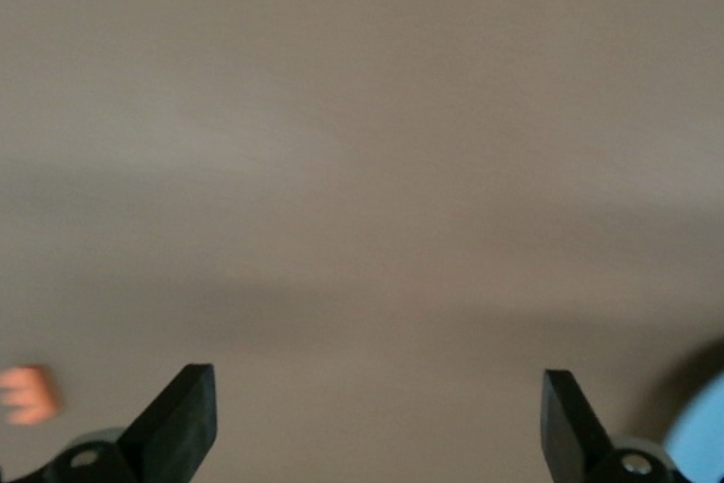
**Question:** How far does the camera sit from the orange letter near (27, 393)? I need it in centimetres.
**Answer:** 32.2 centimetres

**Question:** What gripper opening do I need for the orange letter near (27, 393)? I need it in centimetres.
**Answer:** 3.4 centimetres

